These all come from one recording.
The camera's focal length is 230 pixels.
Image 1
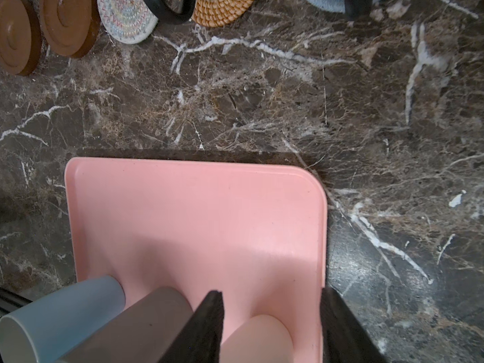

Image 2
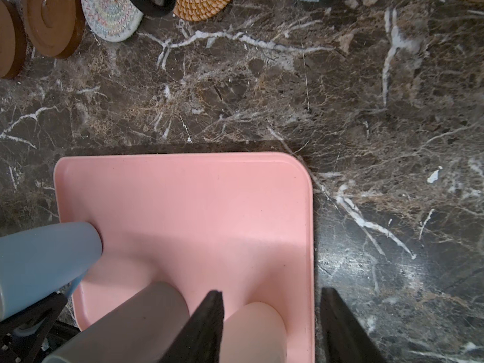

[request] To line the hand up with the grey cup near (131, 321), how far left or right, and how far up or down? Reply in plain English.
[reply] It needs 0.148 m left and 0.152 m down.
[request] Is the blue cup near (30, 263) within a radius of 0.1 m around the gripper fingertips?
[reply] no
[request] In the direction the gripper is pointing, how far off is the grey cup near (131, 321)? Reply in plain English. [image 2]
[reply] Close to 0.088 m.
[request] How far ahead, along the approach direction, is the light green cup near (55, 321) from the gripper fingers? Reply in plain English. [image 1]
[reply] 0.098 m more.
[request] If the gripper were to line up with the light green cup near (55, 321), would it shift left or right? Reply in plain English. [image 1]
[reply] I'd say left.
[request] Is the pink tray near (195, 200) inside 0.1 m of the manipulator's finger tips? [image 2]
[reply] no
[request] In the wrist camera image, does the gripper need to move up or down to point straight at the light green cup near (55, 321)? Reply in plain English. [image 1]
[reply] That's a move down.
